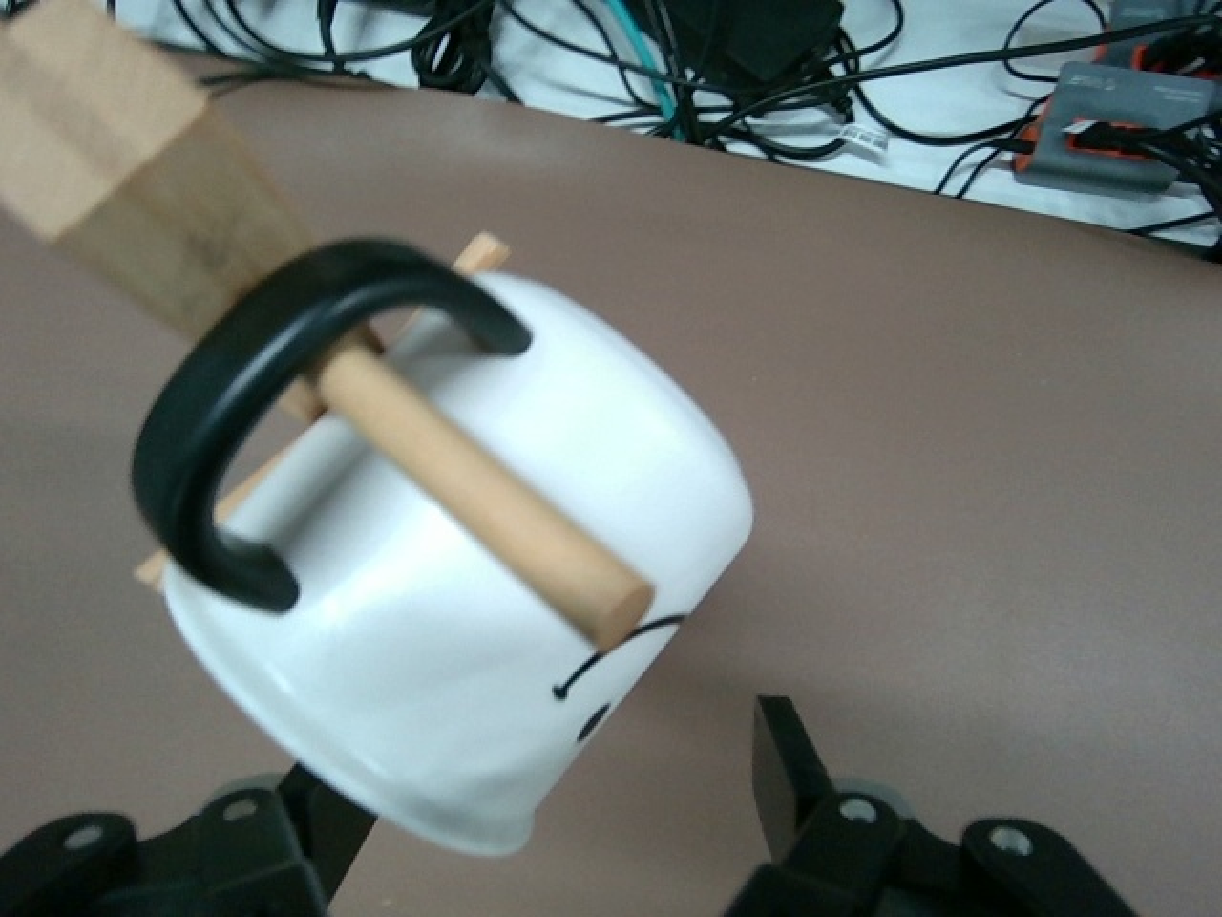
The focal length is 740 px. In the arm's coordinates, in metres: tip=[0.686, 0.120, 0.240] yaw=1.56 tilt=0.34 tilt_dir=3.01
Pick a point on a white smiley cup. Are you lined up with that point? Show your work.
White smiley cup: pixel (417, 677)
Spot straight below the gripper: (570, 746)
Offset right in the image ≈ -0.024 m
Offset up in the image ≈ 0.016 m
Image right, in the arm's axes = (cos(yaw), sin(yaw)) = (cos(1.56), sin(1.56)) = (0.011, 1.000)
Image up, in the arm's axes = (-sin(yaw), cos(yaw)) = (-1.000, 0.011)
Move = offset right * image right + offset up * image up = -0.024 * (0.011, 1.000) + 0.016 * (-1.000, 0.011) = (-0.016, -0.024) m
New position = tip + move = (0.686, 0.120) + (-0.016, -0.024) = (0.670, 0.096) m
Length of the move = sqrt((-0.016)^2 + (-0.024)^2) = 0.029 m
Lined up (within 0.02 m)? 0.029 >= 0.02, so no
